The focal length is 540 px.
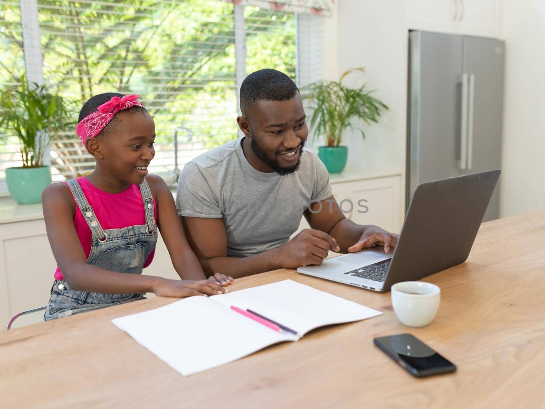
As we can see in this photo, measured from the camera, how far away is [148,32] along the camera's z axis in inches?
117

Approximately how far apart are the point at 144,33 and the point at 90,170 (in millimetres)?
796

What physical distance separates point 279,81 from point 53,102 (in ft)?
3.93

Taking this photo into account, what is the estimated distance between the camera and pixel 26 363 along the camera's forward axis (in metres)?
0.84

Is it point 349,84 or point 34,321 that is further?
point 349,84

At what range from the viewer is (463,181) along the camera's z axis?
114cm

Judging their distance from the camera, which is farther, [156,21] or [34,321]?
[156,21]

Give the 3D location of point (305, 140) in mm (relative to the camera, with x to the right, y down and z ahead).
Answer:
(99, -193, 1634)

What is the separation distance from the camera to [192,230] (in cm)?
161

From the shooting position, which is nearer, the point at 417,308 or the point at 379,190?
the point at 417,308

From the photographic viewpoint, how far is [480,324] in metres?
0.94

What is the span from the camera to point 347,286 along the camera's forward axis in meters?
1.18

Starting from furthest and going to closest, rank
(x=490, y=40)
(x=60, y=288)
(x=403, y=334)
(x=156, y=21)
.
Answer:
(x=490, y=40)
(x=156, y=21)
(x=60, y=288)
(x=403, y=334)

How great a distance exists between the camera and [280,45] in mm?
3564

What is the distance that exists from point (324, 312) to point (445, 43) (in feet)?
9.13

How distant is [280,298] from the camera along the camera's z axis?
3.56 feet

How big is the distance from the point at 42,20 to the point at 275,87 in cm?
169

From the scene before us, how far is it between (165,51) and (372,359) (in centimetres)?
259

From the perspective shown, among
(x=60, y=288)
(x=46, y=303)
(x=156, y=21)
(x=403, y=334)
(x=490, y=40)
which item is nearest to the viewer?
(x=403, y=334)

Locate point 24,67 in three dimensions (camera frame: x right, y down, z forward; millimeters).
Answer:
(-1200, -664, 2649)

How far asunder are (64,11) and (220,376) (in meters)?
2.48

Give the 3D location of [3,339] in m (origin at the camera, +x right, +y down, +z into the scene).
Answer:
(-0.46, 0.23, 0.94)

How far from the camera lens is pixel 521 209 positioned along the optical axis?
372 centimetres
